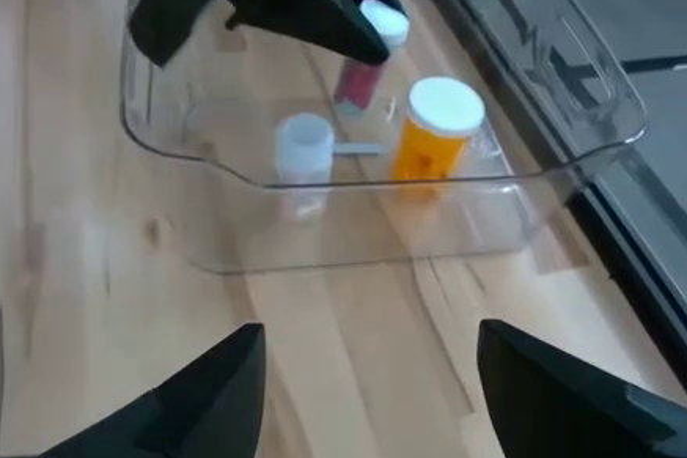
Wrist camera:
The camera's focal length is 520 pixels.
the 3d offset from hand to the white cap seen at <444, 101> in hand frame
(in cm) Count right and down and forward as positive.
=> (5.3, -3.7, 21.6)
does the bottle seen at <360, 74> fall within 10 cm of gripper tips
Answer yes or no.
=> No.
